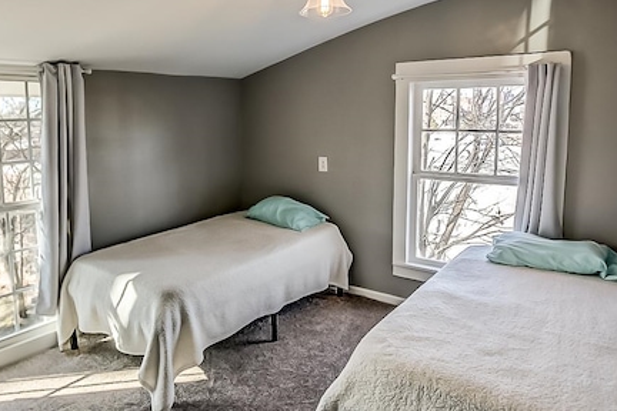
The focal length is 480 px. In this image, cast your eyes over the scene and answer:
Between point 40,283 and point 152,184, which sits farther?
point 152,184

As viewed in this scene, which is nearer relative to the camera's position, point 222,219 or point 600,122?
point 600,122

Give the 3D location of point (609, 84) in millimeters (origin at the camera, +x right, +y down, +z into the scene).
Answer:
(1672, -686, 2872)

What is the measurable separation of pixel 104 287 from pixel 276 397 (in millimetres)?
1133

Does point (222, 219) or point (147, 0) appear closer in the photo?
point (147, 0)

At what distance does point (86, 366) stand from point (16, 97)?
169cm

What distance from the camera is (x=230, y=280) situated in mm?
2816

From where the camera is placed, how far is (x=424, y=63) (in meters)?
3.36

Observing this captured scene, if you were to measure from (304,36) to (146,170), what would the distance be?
5.08 feet

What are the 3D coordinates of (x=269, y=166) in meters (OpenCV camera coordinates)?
(-0.36, -0.35, 4.27)

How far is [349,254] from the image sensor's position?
12.9 feet

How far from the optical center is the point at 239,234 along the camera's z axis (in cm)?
352

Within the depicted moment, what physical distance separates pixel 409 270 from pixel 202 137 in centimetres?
195

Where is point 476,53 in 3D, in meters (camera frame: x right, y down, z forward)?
(1.08, -1.00, 3.22)

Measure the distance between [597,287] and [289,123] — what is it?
2.43 meters

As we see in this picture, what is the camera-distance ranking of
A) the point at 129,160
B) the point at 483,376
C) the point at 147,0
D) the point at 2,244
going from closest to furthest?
the point at 483,376 < the point at 147,0 < the point at 2,244 < the point at 129,160

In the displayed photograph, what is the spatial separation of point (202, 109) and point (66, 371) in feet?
7.17

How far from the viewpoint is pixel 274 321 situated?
3234mm

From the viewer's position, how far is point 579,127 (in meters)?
2.98

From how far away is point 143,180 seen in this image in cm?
351

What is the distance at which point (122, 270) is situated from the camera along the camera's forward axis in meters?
2.74

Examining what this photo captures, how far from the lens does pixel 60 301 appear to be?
2.93 m

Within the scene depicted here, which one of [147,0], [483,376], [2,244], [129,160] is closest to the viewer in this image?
[483,376]
